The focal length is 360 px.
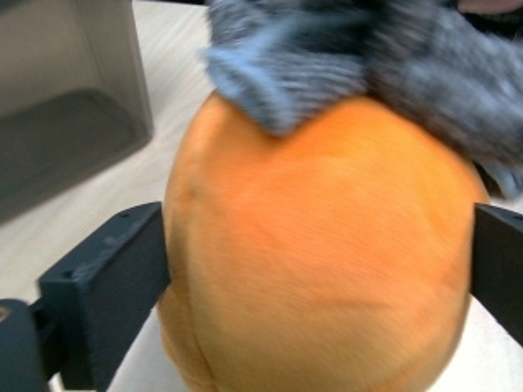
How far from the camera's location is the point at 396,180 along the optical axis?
0.086 m

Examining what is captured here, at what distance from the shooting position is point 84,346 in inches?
2.40

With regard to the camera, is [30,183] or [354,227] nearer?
[354,227]

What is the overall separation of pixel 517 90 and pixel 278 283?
0.283 feet

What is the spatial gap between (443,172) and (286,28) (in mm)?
59

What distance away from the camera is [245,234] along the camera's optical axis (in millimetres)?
82

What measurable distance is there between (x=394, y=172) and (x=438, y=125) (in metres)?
0.025

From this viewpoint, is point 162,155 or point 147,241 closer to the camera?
point 147,241

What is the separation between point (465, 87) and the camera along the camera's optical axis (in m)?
0.097

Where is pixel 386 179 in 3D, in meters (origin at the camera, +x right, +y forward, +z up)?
(0.030, 0.084, 0.004)

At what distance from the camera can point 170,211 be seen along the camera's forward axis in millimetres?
96

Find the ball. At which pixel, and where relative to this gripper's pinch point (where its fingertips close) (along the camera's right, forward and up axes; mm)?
(313, 245), offset (-5, -34, -3)

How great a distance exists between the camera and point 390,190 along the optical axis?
82 millimetres

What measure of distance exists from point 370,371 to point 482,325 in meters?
0.126

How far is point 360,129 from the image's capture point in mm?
99

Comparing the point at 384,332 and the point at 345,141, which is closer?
the point at 384,332

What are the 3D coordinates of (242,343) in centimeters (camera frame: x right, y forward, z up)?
(-0.4, 8.1, -3.4)

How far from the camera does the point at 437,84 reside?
9.6 cm
